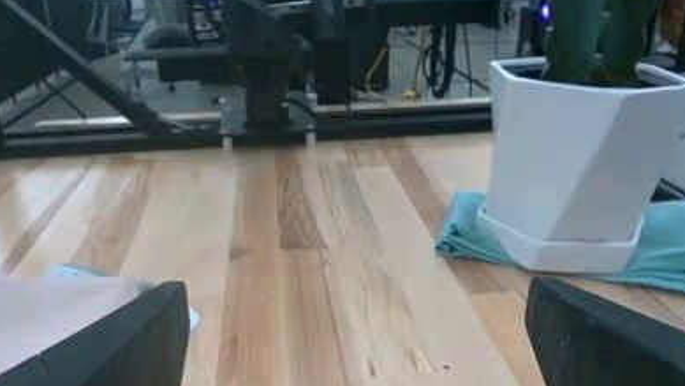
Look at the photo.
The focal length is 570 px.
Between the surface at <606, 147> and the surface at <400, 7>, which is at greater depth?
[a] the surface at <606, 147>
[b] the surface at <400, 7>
b
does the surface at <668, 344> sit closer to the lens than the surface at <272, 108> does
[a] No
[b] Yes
b
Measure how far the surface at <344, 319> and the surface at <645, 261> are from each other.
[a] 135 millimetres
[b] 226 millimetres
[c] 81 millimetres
b
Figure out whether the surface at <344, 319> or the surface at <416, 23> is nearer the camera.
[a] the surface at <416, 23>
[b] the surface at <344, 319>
b
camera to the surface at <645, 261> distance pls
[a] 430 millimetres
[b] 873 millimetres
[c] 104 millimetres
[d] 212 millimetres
a
